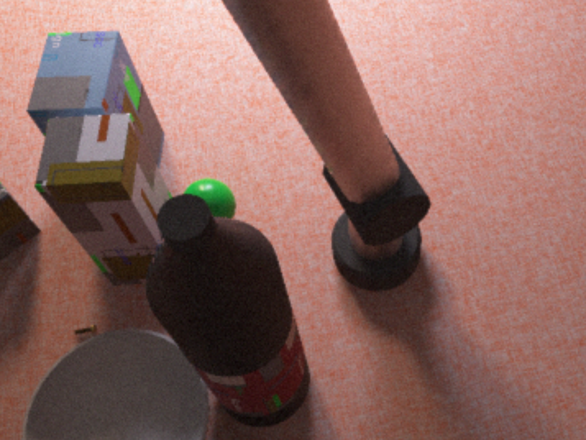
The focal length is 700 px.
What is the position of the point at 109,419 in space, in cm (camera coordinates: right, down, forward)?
(-16.8, 18.3, 66.2)

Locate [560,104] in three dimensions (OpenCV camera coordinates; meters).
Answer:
(0.307, -0.133, 0.786)

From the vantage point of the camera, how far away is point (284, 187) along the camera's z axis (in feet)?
2.526

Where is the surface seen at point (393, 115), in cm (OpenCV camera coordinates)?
(11.6, -12.0, 80.3)

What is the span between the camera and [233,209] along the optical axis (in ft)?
2.386

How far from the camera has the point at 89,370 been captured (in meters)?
0.671

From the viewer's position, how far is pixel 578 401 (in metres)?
0.623

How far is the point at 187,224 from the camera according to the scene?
0.396 metres

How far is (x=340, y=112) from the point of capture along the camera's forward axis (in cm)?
45.5

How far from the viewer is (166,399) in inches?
26.15

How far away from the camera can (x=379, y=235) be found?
1.975ft

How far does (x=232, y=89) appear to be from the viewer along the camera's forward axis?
847mm
